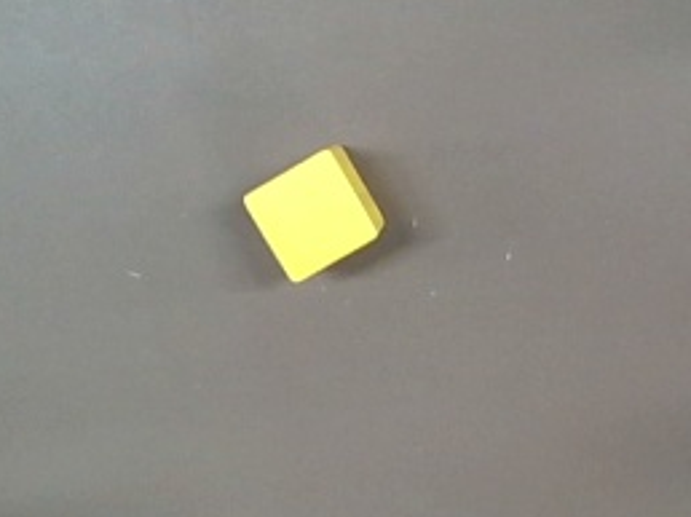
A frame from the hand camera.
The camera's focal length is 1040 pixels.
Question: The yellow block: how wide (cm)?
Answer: 5.3 cm

